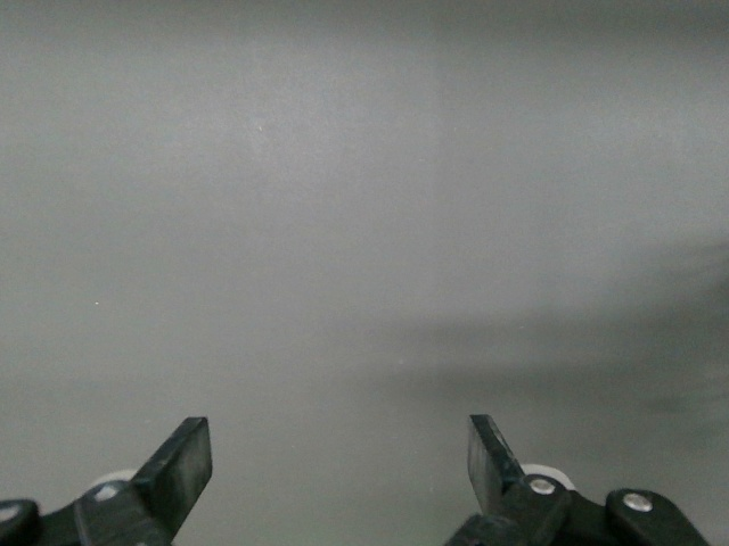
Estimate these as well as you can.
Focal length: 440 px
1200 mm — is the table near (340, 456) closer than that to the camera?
Yes

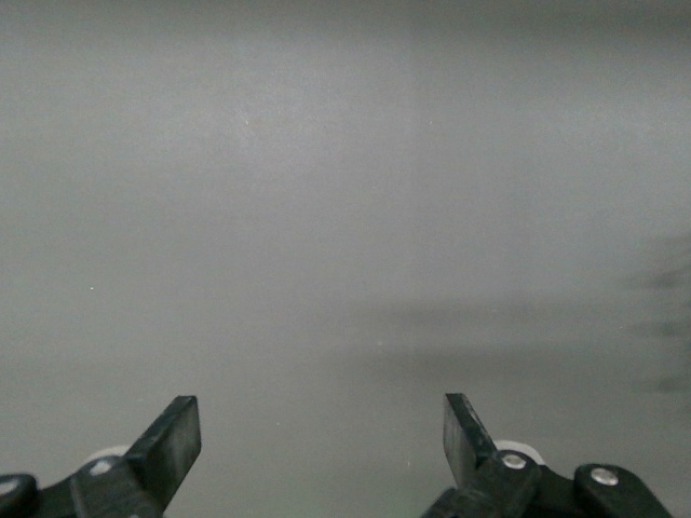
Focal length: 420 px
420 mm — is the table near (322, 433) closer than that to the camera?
No

